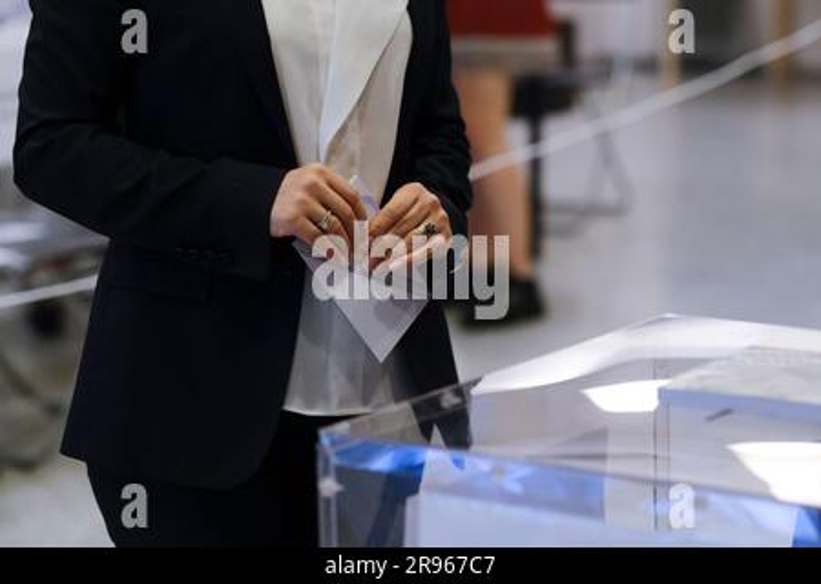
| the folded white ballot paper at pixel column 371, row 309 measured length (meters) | 0.21 |
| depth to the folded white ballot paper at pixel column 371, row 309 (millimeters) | 3149 |
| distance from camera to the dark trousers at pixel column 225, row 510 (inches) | 124 |
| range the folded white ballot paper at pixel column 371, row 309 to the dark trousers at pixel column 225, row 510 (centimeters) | 29 |
